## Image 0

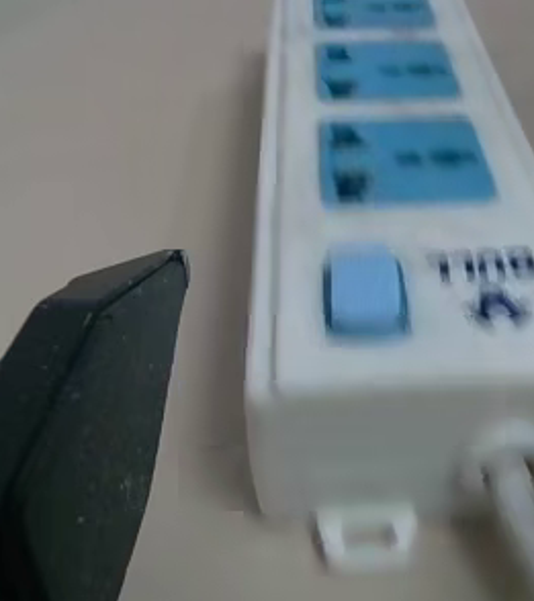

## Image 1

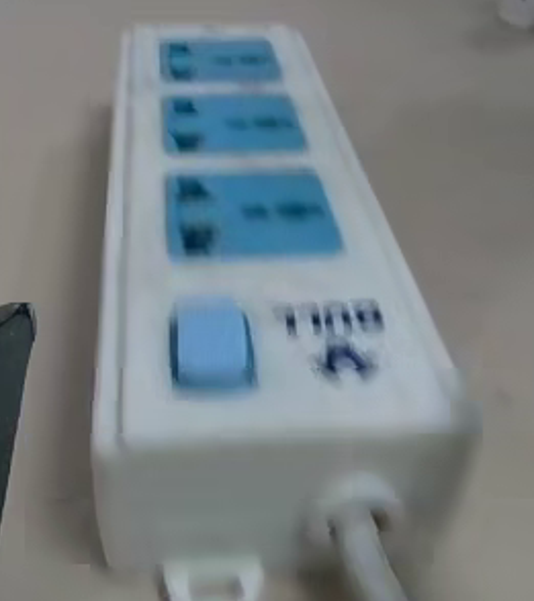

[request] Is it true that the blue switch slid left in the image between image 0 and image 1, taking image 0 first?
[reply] yes
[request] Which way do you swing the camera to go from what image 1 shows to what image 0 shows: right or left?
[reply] left
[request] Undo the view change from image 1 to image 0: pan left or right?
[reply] right
